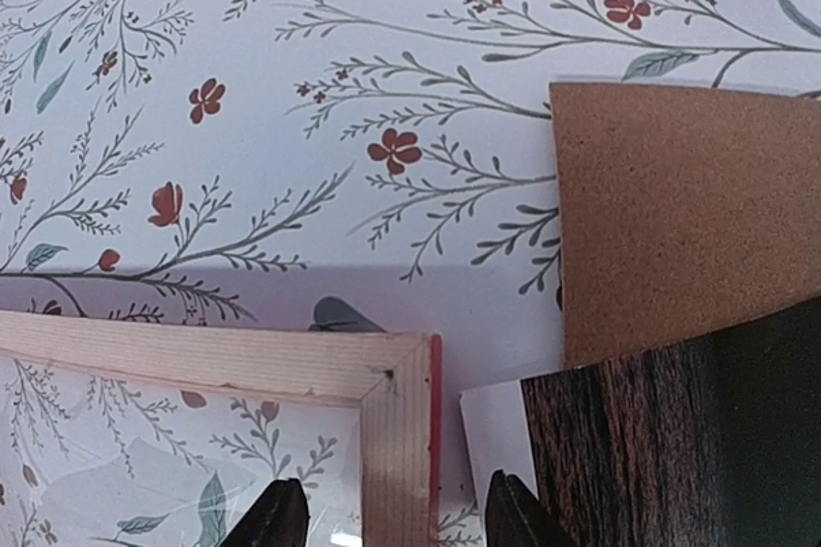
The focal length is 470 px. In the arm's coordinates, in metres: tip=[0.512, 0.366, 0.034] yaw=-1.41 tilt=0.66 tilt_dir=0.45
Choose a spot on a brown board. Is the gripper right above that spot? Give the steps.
Brown board: pixel (692, 186)
Where the gripper would land: (397, 494)
Error right in the image ~ 0.081 m
Error up in the image ~ 0.072 m
Image right, in the arm's axes = (cos(yaw), sin(yaw)) = (cos(-1.41), sin(-1.41)) = (0.160, -0.987)
Image up, in the arm's axes = (-sin(yaw), cos(yaw)) = (0.987, 0.160)
Move = error right * image right + error up * image up = 0.081 * (0.160, -0.987) + 0.072 * (0.987, 0.160) = (0.084, -0.068) m
Target = tip + move = (0.512, 0.366) + (0.084, -0.068) = (0.596, 0.298) m
Distance to move = sqrt(0.084**2 + (-0.068)**2) = 0.108 m
Lined up (within 0.02 m)? 0.108 >= 0.02, so no
